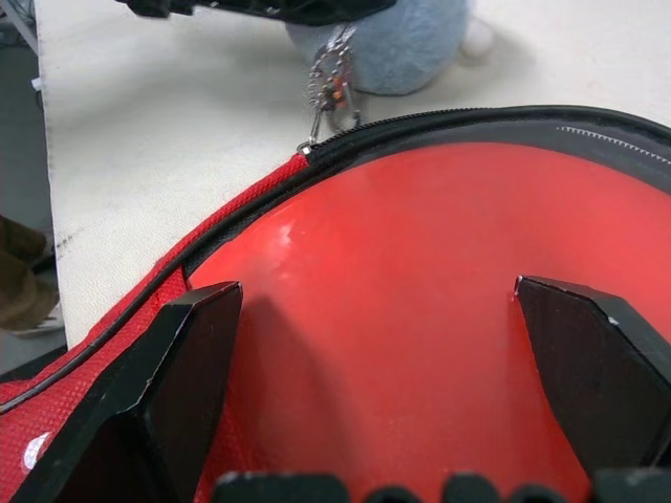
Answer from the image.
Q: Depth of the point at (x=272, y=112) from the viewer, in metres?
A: 0.167
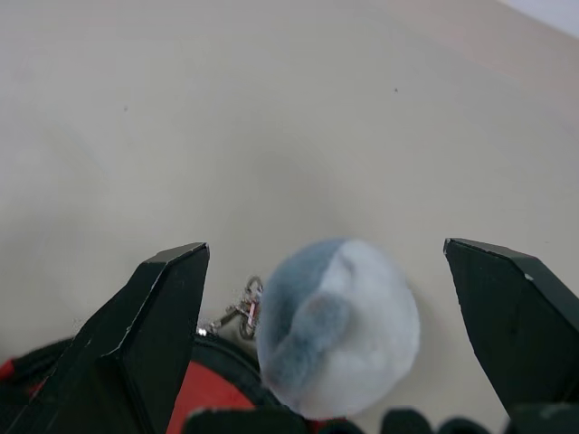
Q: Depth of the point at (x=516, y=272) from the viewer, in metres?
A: 0.073
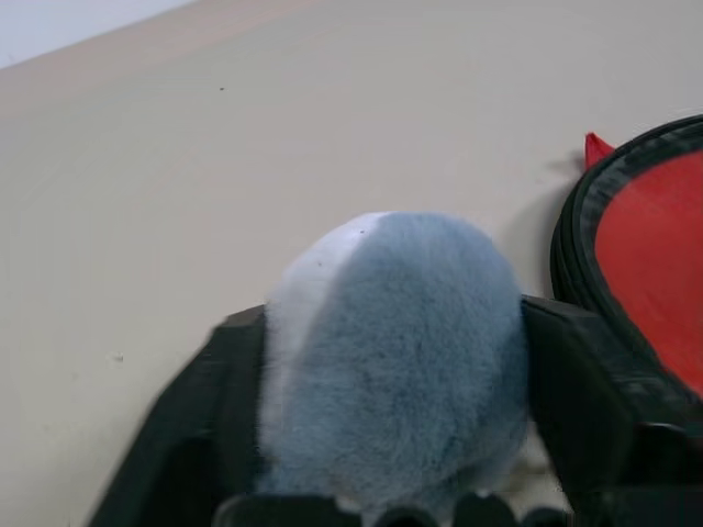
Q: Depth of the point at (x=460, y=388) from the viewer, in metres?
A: 0.080
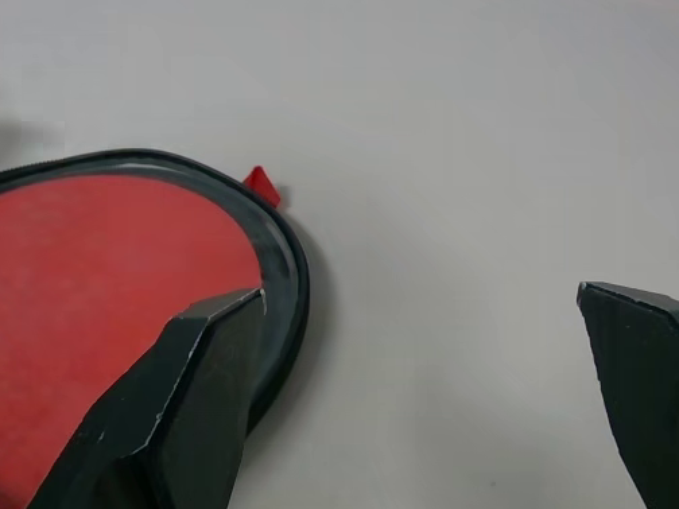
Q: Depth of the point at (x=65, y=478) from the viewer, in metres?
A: 0.057
